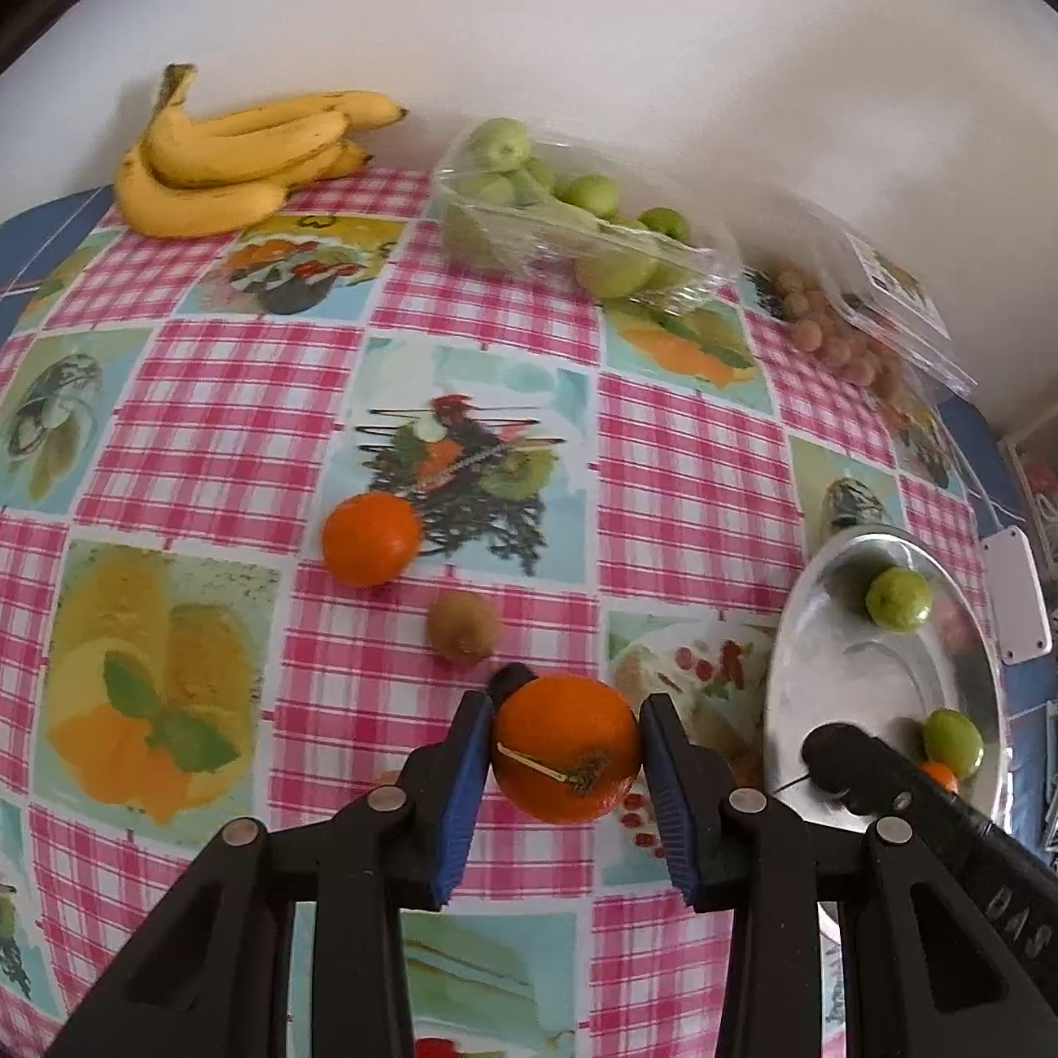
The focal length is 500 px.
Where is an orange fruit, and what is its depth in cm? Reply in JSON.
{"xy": [373, 531], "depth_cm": 15.8}
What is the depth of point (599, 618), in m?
0.205
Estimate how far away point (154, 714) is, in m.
0.137
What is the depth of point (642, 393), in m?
0.255
